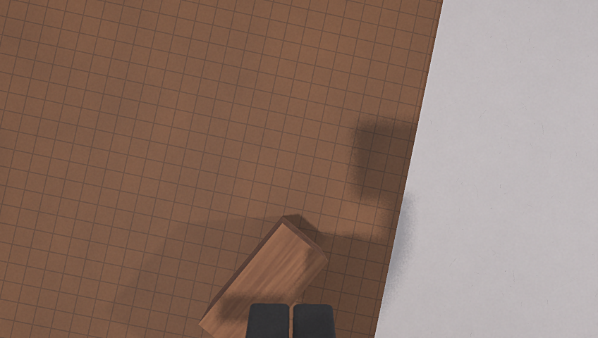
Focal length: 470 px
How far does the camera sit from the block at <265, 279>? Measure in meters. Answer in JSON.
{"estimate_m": 0.209}
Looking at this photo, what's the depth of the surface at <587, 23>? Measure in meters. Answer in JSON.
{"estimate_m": 1.231}
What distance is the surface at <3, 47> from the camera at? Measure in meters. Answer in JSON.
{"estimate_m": 0.249}
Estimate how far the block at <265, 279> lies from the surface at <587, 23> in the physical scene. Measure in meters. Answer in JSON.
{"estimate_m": 1.353}
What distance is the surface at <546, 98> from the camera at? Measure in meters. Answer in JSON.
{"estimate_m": 1.222}
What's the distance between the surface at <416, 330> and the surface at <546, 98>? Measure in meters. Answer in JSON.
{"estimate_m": 0.693}
